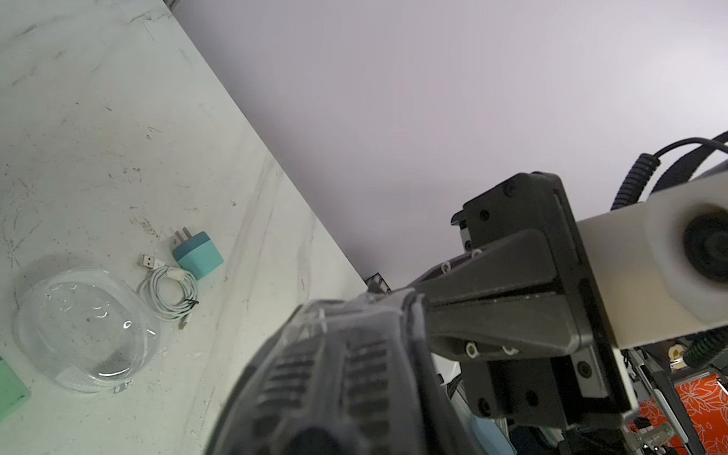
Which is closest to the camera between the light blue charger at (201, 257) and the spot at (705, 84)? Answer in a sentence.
Of the light blue charger at (201, 257) and the spot at (705, 84), nearest the camera position is the light blue charger at (201, 257).
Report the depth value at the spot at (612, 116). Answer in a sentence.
From where the picture was taken, the spot at (612, 116) is about 0.632 meters away.
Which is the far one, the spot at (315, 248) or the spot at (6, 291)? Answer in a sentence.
Measured from the camera, the farther of the spot at (315, 248) and the spot at (6, 291) is the spot at (315, 248).
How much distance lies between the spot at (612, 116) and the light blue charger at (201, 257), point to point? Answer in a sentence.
The spot at (612, 116) and the light blue charger at (201, 257) sit about 0.708 meters from each other.
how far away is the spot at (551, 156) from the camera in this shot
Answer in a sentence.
Relative to the camera, the spot at (551, 156) sits at a depth of 0.680 meters.
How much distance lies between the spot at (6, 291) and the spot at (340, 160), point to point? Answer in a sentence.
The direct distance between the spot at (6, 291) and the spot at (340, 160) works out to 0.569 meters.
